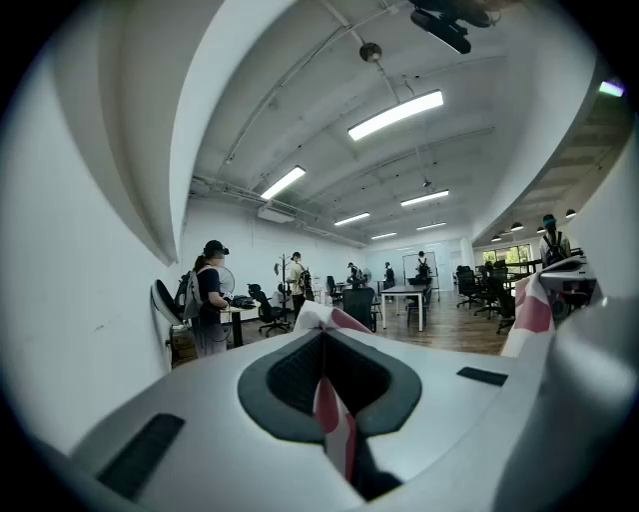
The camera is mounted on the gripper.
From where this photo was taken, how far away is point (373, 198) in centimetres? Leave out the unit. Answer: 464
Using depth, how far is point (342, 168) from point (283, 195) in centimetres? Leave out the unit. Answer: 178
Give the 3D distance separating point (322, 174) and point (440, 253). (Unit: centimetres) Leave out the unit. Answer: 549
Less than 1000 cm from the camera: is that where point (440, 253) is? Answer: yes
